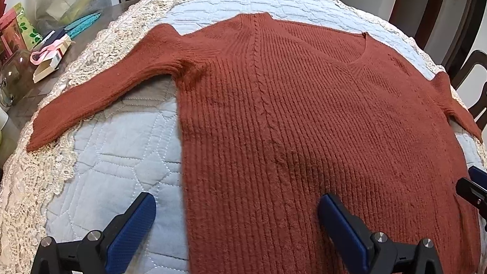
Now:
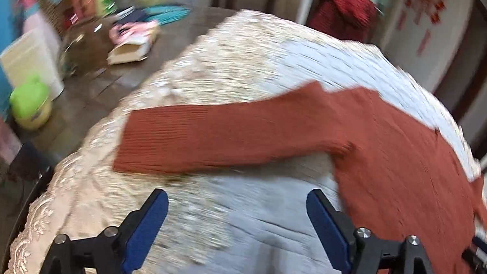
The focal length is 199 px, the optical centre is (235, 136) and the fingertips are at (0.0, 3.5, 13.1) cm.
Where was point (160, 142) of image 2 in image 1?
[51, 120]
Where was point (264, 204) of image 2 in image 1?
[105, 139]
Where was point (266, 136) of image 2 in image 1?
[111, 85]
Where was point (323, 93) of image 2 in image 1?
[169, 31]
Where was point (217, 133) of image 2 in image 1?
[82, 98]
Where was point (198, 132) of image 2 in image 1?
[72, 102]
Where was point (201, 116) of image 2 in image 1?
[78, 91]
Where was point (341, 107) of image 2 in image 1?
[203, 37]
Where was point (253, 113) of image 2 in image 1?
[110, 72]
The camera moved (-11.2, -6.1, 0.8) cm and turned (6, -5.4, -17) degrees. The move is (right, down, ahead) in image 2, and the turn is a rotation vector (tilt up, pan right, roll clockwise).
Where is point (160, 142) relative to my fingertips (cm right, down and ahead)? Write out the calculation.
Match in image 1: (51, 120)
Lens distortion: too large to triangulate
Depth ≈ 16.1 cm
Right of the camera ≈ -6.4 cm
Down from the camera ≈ 0.5 cm
Offset = (right, down, depth) − fingertips = (-6.4, 0.5, 16.1) − (0.0, 3.5, 13.1) = (-6.4, -3.0, 3.0) cm
Between the fingers? no
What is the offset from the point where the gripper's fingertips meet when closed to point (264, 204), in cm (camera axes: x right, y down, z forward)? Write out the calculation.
Match in image 1: (105, 139)
Lens distortion: too large to triangulate
Depth ≈ 13.8 cm
Right of the camera ≈ 2.1 cm
Down from the camera ≈ 4.9 cm
Offset = (right, down, depth) − fingertips = (2.1, 4.9, 13.8) − (0.0, 3.5, 13.1) = (2.1, 1.4, 0.7) cm
Between the fingers? maybe
